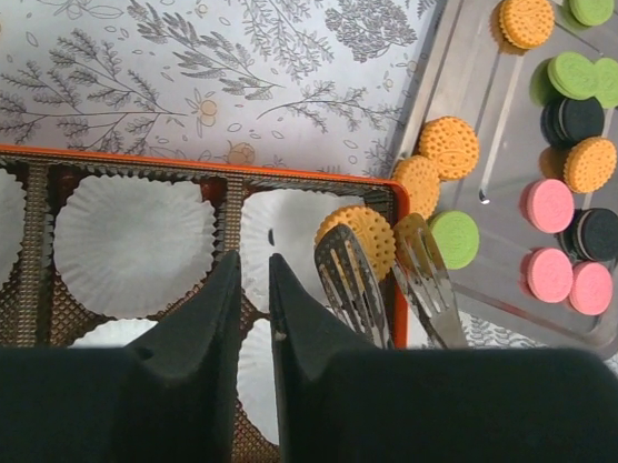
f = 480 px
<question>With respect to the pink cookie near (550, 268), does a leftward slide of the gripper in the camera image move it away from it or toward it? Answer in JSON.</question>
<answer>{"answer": "away from it"}</answer>
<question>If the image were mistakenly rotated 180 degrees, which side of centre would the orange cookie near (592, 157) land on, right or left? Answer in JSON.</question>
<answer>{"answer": "left"}</answer>
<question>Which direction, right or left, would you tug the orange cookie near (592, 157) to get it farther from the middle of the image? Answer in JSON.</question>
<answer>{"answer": "right"}</answer>
